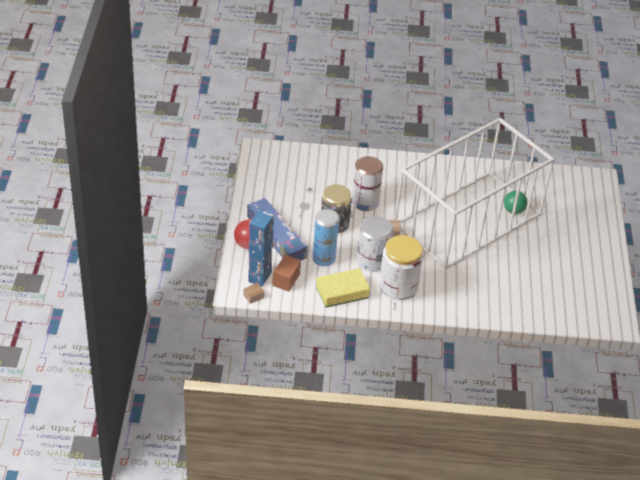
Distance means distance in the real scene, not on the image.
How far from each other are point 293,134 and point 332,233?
4.852 ft

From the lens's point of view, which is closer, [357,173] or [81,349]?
[357,173]

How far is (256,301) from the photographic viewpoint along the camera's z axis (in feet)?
9.370

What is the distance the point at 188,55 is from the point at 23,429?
64.91 inches

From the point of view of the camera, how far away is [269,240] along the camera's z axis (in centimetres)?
282.1

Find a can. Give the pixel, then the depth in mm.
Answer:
(367, 183), 3006 mm

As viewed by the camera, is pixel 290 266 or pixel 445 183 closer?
pixel 290 266

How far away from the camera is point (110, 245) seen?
3015mm

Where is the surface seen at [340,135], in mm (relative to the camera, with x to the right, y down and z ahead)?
(67, -342, 4313)

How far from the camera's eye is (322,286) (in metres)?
2.852

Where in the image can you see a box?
[281,232]

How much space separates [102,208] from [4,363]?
889mm

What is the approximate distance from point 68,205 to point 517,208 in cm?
155.3

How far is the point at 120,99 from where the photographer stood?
2981 mm

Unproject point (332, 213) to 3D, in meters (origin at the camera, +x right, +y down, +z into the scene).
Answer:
(0.027, -0.058, 2.870)

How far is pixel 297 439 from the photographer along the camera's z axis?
2.568 meters

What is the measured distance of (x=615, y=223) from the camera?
3092 millimetres

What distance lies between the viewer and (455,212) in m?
2.832

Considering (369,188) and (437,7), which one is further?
(437,7)
